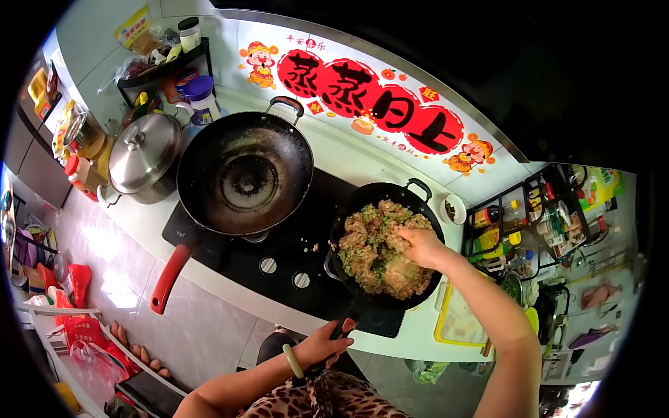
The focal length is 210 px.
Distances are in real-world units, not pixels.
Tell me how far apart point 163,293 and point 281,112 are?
620 millimetres

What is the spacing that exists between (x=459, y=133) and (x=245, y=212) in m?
0.618

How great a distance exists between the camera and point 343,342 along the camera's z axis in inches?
13.66

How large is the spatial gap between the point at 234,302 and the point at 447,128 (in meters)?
0.736

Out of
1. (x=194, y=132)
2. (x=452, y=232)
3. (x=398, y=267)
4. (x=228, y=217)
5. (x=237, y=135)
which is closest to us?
(x=398, y=267)

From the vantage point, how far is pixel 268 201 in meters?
0.525

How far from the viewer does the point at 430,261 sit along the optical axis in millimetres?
343

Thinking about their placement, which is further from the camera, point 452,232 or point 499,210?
point 452,232

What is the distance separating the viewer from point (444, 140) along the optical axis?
0.542 metres

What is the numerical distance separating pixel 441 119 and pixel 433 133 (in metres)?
0.060

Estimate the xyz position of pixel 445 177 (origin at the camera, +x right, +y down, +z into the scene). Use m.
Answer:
(0.427, -0.107, 0.675)

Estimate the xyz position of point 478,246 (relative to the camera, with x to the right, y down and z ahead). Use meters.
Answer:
(0.549, 0.140, 0.620)

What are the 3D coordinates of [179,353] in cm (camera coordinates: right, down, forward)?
(-93.6, 93.6, 88.8)

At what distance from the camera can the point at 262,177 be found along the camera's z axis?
1.768 ft

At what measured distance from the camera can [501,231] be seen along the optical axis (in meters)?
0.518

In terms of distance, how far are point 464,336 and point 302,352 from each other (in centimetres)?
63.8

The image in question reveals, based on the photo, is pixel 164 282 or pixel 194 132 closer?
pixel 164 282

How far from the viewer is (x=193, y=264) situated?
1.551ft

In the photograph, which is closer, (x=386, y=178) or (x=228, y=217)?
(x=228, y=217)

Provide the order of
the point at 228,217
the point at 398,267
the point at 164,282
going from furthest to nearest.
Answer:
1. the point at 228,217
2. the point at 398,267
3. the point at 164,282

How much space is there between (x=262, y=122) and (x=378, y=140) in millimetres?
364

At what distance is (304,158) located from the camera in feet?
1.721

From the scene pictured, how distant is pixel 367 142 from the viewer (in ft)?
2.222
